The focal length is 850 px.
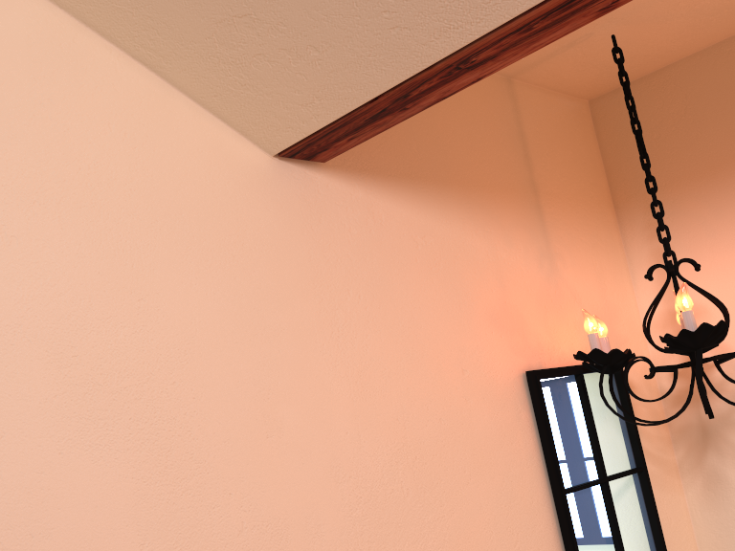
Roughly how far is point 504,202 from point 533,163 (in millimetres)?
229

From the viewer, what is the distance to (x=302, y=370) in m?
1.69

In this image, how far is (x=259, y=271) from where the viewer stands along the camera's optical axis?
1689 mm

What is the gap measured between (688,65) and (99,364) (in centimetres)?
197

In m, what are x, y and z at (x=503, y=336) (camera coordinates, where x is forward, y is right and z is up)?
(2.14, 0.35, -0.16)

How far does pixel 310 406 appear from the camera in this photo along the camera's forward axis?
1.68 meters

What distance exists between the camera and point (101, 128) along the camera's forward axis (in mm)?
1557

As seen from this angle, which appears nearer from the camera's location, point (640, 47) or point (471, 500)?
point (471, 500)

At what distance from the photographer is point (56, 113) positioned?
59.4 inches

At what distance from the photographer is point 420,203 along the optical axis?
2.08 m

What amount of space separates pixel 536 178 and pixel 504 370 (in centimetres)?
65

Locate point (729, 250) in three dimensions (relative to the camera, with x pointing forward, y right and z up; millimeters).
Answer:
(2428, 1055, 75)

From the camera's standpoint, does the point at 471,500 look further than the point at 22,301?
Yes

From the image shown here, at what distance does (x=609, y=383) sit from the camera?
223cm

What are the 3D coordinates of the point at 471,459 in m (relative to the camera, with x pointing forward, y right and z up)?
(1.94, 0.24, -0.43)

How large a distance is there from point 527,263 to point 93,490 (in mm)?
1348

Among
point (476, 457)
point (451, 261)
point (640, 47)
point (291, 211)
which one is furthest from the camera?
point (640, 47)

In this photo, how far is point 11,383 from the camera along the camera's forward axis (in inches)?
51.7

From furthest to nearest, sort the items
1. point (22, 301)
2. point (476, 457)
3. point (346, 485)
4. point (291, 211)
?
point (476, 457), point (291, 211), point (346, 485), point (22, 301)

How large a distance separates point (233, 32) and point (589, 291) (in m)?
1.38

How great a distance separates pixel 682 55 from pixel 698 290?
849mm

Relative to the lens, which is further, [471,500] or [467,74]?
[471,500]

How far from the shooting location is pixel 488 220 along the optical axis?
2244 mm
